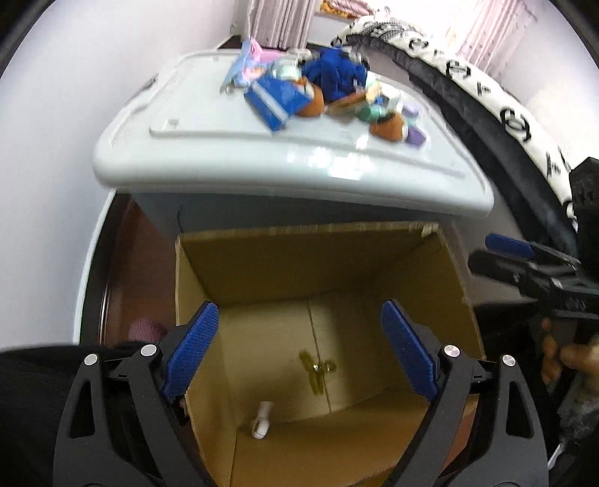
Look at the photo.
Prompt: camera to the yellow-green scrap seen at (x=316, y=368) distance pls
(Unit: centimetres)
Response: 44.1

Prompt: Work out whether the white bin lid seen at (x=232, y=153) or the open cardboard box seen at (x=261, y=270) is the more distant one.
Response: open cardboard box

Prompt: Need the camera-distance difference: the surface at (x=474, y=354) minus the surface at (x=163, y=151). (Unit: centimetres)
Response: 3.1

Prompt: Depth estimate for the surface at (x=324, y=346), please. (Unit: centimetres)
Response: 47.0

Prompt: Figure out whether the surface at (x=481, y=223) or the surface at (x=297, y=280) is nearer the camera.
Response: surface at (x=297, y=280)

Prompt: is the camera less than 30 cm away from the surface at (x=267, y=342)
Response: no

